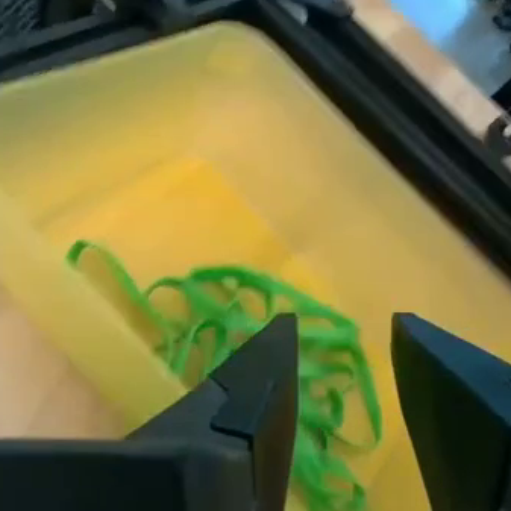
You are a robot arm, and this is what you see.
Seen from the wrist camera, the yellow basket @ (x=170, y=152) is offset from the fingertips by 0.071m left.
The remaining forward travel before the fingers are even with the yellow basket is 0.137m.
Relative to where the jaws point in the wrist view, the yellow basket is 0.023m up.
